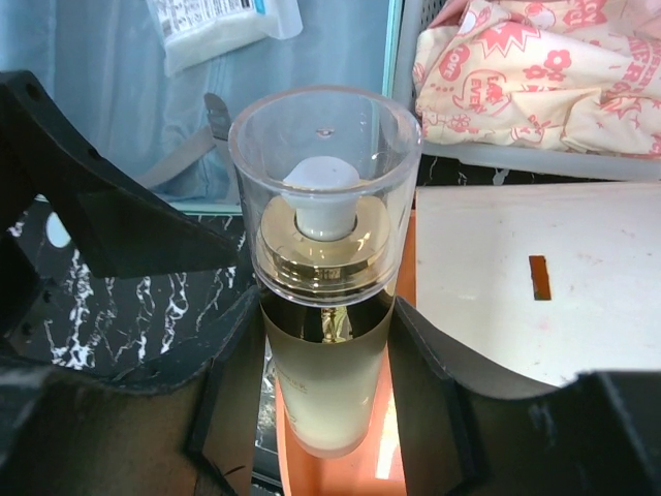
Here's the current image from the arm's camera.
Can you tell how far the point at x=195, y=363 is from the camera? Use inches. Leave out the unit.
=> 3.3
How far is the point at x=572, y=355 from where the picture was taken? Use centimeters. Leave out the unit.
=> 17.1
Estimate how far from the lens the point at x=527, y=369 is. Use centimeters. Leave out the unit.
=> 17.4
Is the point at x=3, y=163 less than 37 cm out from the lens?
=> yes
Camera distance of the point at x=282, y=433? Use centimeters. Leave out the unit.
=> 20.2
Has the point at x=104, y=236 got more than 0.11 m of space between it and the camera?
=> yes
